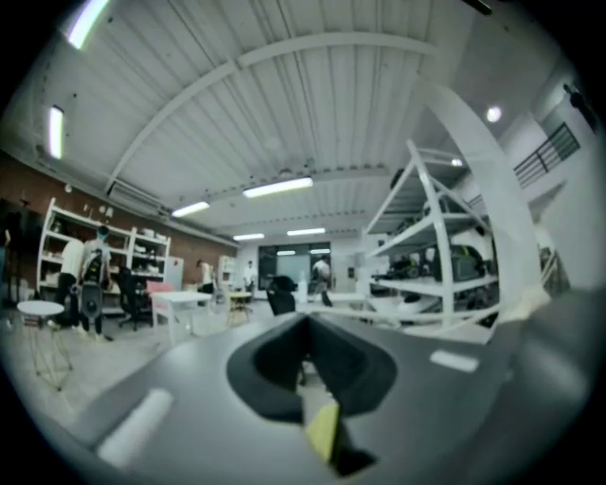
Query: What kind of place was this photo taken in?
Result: It is a large indoor room that looks like a workshop or lab.
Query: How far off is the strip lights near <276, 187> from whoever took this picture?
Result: Roughly 2.16 meters.
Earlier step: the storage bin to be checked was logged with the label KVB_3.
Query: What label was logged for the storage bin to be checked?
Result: The storage bin was logged with the label KVB_3.
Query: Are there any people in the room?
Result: Yes, there are people in the room.
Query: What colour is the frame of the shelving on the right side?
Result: White
